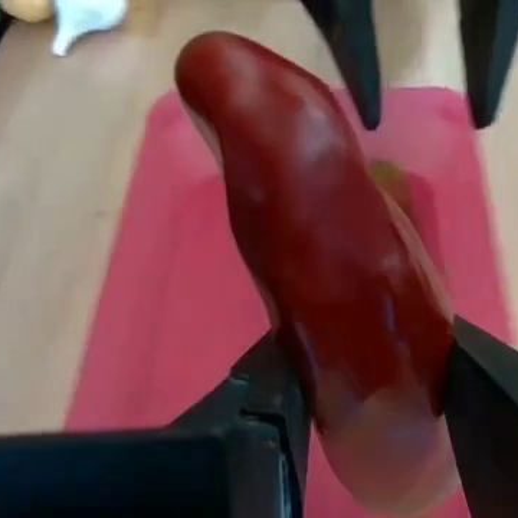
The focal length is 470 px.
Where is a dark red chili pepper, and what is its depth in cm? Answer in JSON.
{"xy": [334, 253], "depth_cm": 7.5}
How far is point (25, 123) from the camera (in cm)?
36.9
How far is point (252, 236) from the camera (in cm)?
7.4
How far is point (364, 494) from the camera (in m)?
0.10
